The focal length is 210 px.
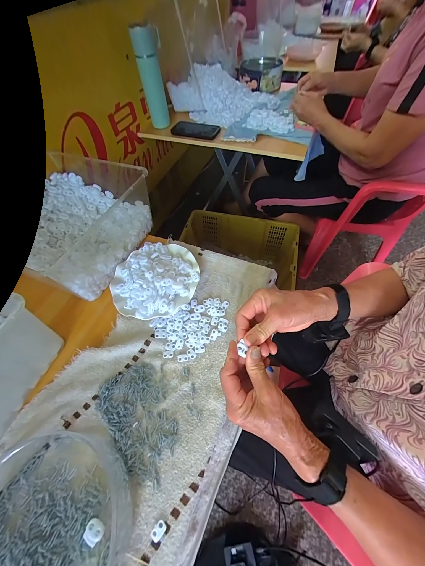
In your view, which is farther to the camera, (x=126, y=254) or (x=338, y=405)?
(x=126, y=254)

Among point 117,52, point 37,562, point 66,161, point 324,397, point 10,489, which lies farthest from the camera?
point 117,52

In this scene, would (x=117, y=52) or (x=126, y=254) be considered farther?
(x=117, y=52)

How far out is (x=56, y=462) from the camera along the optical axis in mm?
293

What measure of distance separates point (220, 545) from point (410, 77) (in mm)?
1223

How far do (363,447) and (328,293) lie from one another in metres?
0.190

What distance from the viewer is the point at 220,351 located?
0.370 m

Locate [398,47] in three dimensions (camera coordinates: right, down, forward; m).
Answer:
(0.458, -0.580, 0.508)

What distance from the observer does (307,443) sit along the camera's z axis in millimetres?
236

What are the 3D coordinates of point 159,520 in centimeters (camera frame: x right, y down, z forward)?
(-6.7, 30.2, 26.2)

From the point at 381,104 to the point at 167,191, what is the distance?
892mm

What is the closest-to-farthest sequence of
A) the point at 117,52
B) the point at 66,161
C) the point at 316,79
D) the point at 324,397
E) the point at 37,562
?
the point at 37,562, the point at 324,397, the point at 66,161, the point at 117,52, the point at 316,79

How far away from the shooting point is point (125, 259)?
0.478 metres

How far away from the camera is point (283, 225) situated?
0.899 metres

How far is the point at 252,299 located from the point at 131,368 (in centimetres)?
24.3

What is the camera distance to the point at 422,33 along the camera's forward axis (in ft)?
1.383

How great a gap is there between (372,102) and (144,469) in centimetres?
94.7

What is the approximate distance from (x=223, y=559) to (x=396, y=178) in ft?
3.818

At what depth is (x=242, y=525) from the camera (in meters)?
0.590

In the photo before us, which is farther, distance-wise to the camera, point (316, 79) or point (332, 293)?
point (316, 79)

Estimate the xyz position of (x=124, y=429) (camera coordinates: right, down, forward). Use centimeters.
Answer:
(-13.4, 22.3, 31.3)

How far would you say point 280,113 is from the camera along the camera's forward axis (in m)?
0.761

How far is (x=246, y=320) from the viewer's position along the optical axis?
301 millimetres
